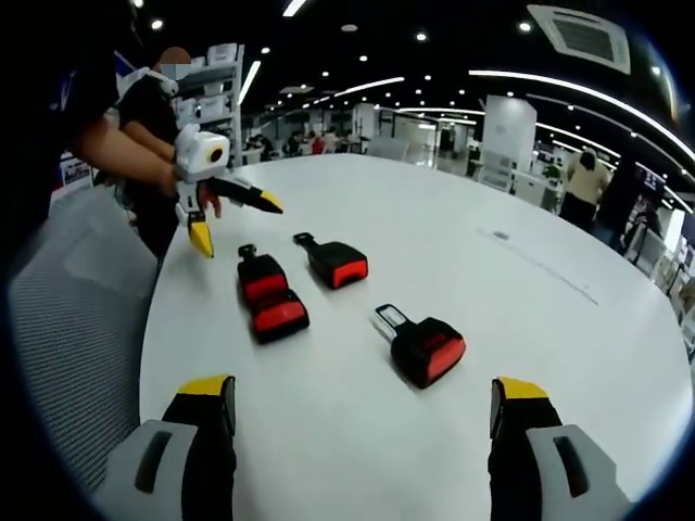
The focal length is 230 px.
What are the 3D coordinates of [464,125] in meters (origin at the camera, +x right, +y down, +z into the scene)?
(2.991, -3.964, 4.902)

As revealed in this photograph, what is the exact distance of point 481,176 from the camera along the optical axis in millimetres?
2950

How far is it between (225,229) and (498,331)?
18.91 inches

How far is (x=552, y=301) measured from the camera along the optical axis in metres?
0.240

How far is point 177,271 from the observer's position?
280mm

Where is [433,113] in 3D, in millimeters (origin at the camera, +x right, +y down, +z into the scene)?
(2259, -4494, 5236)

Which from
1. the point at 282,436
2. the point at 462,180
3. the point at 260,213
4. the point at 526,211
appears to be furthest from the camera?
the point at 462,180

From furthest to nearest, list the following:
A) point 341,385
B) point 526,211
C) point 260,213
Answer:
1. point 526,211
2. point 260,213
3. point 341,385

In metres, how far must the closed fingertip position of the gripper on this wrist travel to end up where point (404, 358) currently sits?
0.055

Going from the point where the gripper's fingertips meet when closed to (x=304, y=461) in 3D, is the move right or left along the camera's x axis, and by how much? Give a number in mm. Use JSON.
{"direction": "left", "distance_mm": 37}

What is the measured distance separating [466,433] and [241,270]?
0.263m

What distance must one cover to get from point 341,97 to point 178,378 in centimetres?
747.1

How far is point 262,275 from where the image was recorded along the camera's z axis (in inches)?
8.91

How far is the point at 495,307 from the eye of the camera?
0.771 feet

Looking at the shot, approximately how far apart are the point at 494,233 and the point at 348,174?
626 millimetres

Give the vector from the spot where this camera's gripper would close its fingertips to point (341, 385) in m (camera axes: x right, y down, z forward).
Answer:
(-0.014, 0.027, 0.036)

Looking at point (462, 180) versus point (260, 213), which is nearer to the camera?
point (260, 213)

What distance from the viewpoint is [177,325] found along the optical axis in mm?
196

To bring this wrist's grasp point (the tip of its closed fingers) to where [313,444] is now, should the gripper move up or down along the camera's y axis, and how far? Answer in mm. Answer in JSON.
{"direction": "down", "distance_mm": 55}

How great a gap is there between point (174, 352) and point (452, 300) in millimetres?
305

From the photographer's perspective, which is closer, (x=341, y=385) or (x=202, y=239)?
(x=341, y=385)

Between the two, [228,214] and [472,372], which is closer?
[472,372]

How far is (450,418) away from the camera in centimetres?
13.4

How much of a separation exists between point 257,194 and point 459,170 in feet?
18.192

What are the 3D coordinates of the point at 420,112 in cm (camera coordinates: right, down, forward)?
(191.9, -460.7, 540.6)

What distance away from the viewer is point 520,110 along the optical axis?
316.8 centimetres

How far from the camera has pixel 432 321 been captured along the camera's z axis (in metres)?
0.185
